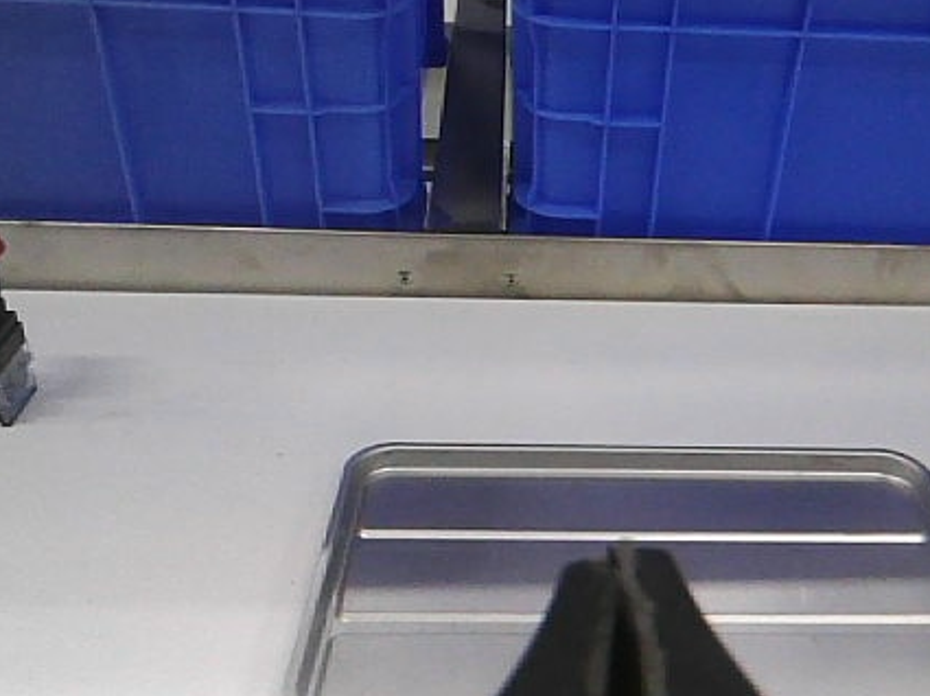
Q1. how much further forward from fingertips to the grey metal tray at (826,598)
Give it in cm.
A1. around 22.8cm

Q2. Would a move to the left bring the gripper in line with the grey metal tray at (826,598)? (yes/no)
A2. no

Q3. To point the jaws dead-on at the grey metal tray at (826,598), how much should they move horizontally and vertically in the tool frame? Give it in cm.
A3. 7.5cm right; 14.7cm down

